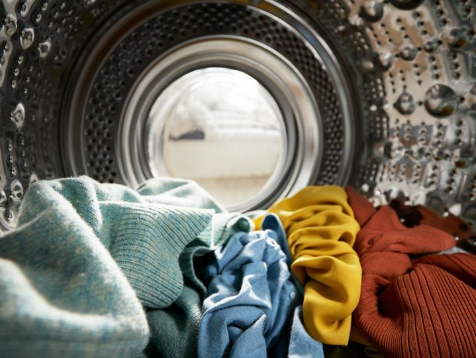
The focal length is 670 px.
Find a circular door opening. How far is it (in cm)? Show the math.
Location: (218, 134)
Opposite edges: (157, 99), (280, 170)
Size in the image = sqrt((280 - 157)^2 + (170 - 99)^2) = 142 px
True size ≈ 25.8 cm
Depth = focal length * true size / size in the image = 670 * 25.8 / 142 = 121.7 cm
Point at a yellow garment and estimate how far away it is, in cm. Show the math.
Location: (324, 258)
Opposite edges: (312, 186), (337, 344)
Size in the image = sqrt((337 - 312)^2 + (344 - 186)^2) = 160 px
True size ≈ 20.8 cm
Depth = focal length * true size / size in the image = 670 * 20.8 / 160 = 87.1 cm
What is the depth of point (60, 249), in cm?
67.6
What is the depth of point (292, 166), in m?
1.195
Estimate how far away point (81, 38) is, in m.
1.011
